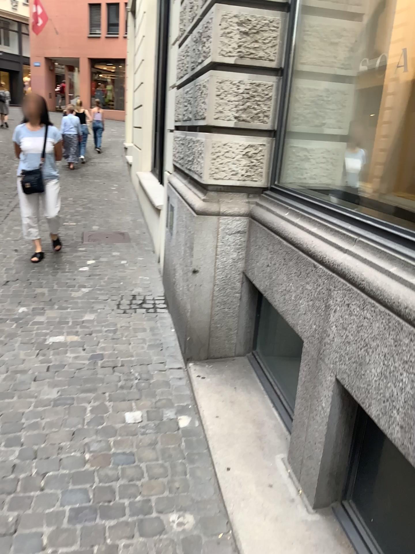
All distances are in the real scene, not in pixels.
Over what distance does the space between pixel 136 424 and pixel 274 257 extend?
1.08 metres

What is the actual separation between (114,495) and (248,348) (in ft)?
4.57

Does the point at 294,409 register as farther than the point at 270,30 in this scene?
No

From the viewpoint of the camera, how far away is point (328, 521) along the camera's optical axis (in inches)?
68.1

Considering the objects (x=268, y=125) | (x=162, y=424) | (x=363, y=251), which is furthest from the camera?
(x=268, y=125)

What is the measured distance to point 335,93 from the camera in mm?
2682

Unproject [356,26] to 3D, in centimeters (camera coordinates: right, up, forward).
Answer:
(85, 138, 260)

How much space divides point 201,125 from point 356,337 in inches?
63.8

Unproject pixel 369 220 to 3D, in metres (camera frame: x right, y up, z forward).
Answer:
(0.61, 0.19, 1.71)

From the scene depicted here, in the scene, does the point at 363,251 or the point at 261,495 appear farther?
the point at 261,495

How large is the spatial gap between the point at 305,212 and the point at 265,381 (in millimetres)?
1030

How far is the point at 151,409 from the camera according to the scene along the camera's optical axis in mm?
2439

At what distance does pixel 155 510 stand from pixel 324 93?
2322mm

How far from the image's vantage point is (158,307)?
156 inches

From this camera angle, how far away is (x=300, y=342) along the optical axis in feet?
7.83

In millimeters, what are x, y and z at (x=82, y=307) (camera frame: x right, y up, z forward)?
(-1029, -300, 3805)

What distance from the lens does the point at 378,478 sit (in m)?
1.54

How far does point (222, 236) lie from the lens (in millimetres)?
2709

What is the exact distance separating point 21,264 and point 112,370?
246cm

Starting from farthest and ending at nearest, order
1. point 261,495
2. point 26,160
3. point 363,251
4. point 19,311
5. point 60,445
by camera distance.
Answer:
point 26,160 > point 19,311 > point 60,445 > point 261,495 > point 363,251

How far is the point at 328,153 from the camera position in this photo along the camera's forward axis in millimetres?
2777

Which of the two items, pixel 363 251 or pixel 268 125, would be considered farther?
pixel 268 125

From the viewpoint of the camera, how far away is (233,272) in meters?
2.80
